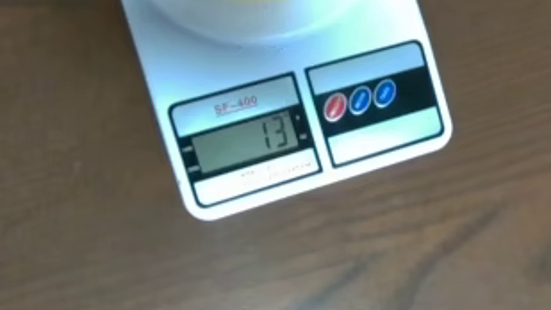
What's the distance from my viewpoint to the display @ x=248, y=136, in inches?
12.1 inches

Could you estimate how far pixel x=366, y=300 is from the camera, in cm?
31.9 centimeters

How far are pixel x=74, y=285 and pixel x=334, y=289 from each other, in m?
0.136 meters

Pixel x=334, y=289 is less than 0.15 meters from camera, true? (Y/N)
N

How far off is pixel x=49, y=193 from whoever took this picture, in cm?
31.5 centimeters

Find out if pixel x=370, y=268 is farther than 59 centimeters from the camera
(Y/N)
N

